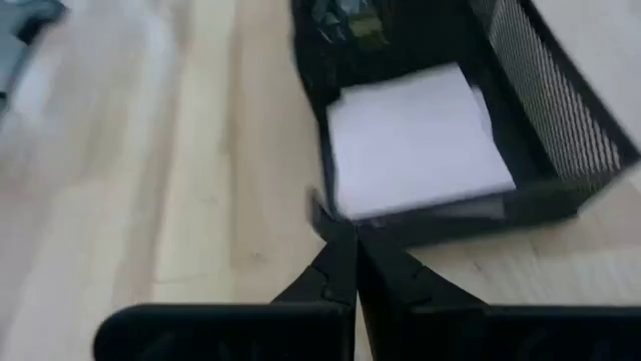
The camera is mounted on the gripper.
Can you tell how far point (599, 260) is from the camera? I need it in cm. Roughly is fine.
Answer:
about 13 centimetres
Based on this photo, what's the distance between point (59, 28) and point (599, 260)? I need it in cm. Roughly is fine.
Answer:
about 48 centimetres
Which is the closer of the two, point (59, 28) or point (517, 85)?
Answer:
point (517, 85)
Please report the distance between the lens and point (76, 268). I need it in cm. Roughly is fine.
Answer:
about 19 centimetres
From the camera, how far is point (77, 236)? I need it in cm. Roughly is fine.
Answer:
about 20 centimetres
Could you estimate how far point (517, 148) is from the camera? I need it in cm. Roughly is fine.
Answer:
about 16 centimetres
